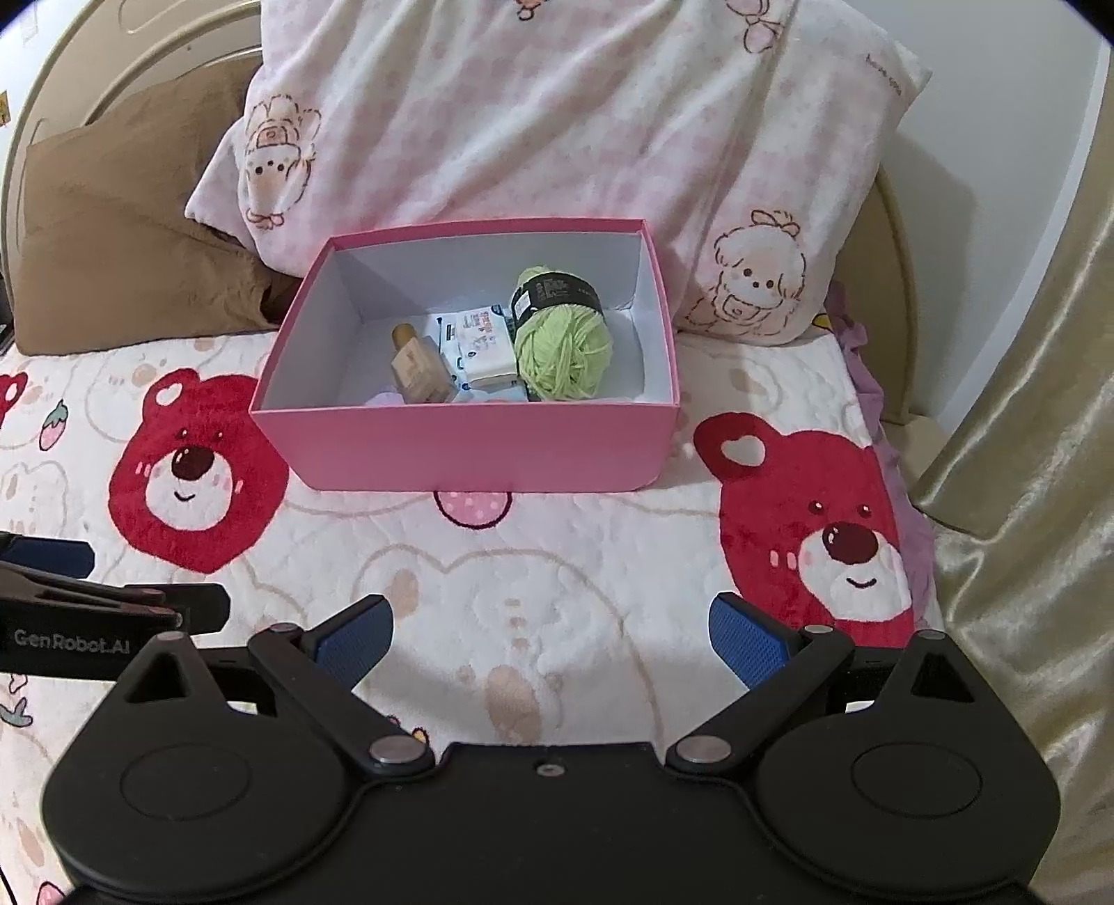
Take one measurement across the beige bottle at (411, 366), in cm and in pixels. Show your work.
Real size ≈ 4.1 cm
Endpoints: (394, 374), (440, 355)
Size in pixels = sqrt((440 - 394)^2 + (374 - 355)^2) = 50 px
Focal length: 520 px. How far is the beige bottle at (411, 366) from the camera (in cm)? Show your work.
Depth = focal length * real size / size in pixels = 520 * 4.1 / 50 = 42.6 cm
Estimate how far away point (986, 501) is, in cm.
49.1
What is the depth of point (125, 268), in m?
0.436
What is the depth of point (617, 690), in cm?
30.4
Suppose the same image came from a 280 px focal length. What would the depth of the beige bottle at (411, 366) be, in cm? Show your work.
Depth = focal length * real size / size in pixels = 280 * 4.1 / 50 = 23.0 cm
